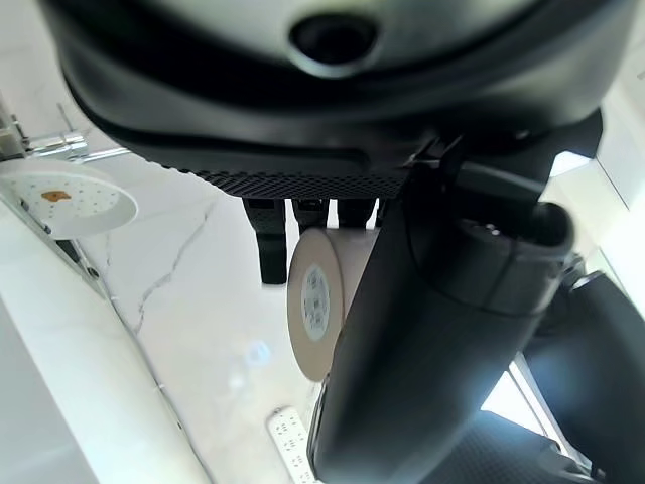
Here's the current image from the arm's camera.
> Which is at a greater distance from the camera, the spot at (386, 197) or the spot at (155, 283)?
the spot at (155, 283)
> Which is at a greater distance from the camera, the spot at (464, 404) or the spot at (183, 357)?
the spot at (183, 357)
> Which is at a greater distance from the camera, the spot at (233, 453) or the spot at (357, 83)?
the spot at (233, 453)
